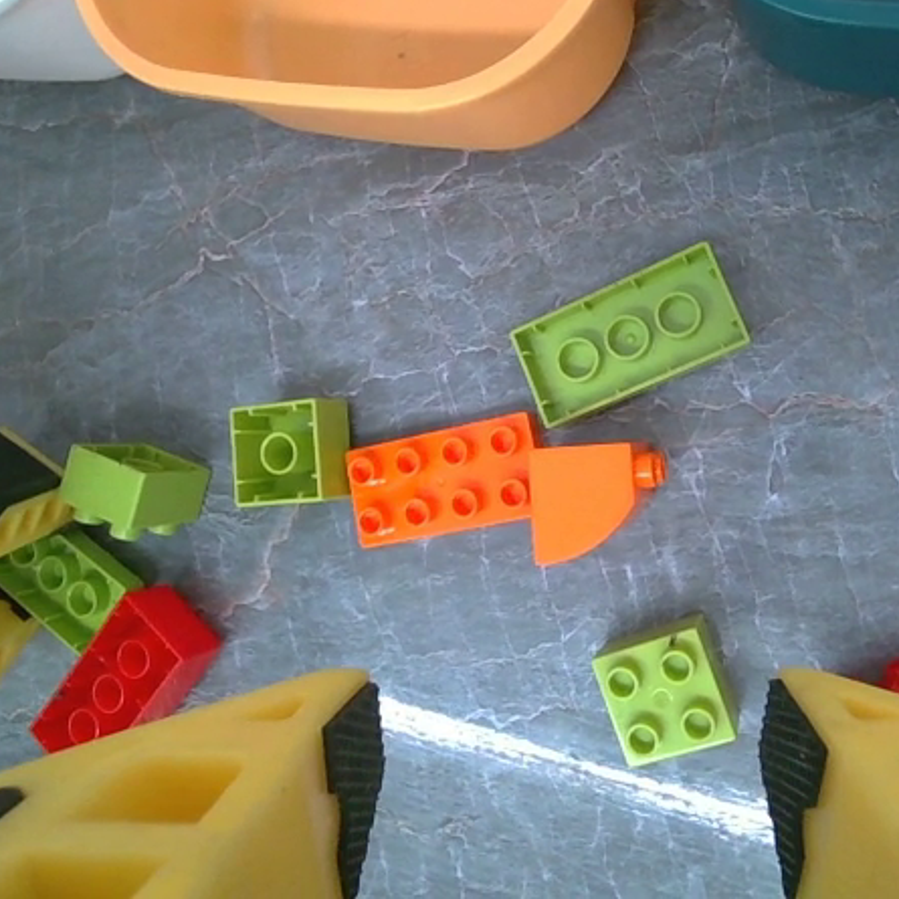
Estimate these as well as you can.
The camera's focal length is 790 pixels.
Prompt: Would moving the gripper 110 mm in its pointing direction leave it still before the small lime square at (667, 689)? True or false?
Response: False

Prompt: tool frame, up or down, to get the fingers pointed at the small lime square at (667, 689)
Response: Down

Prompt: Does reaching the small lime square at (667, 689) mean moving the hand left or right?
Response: right

